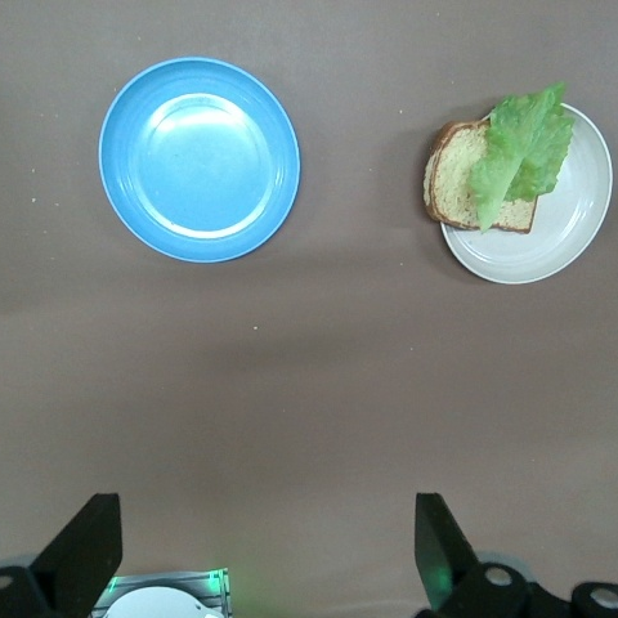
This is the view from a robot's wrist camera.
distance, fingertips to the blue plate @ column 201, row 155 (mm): 427
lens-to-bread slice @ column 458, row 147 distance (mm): 494
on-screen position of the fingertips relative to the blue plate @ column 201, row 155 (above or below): below
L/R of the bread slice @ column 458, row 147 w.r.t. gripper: right
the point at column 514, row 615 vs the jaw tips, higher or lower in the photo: lower
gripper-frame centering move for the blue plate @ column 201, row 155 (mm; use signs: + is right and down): [-94, -195]
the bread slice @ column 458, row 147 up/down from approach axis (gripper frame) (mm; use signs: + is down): -199
